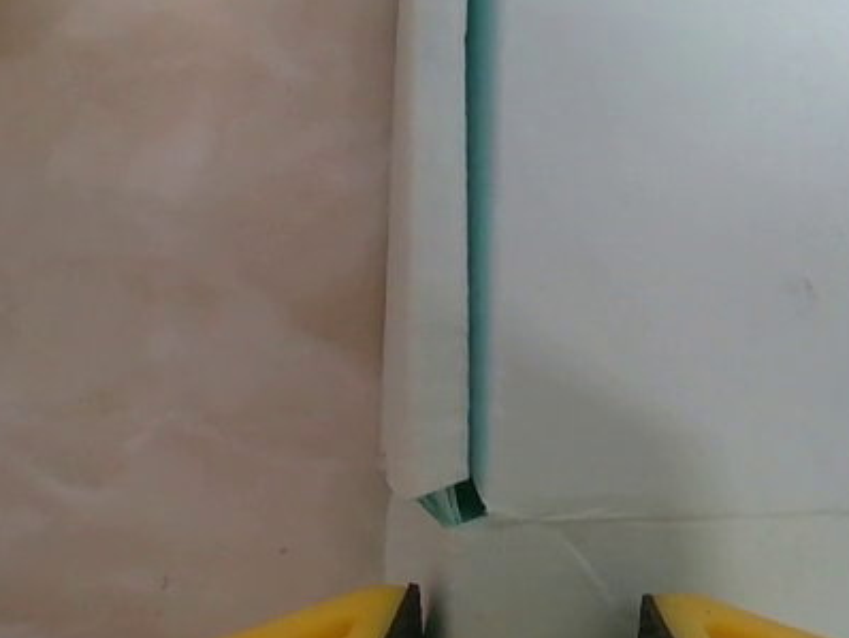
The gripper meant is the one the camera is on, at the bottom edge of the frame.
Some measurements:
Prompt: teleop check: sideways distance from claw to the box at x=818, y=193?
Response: 3.5 centimeters right

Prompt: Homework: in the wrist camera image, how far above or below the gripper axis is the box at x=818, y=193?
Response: 4.1 centimeters up

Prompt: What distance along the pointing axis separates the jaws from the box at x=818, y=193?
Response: 3.1 centimeters

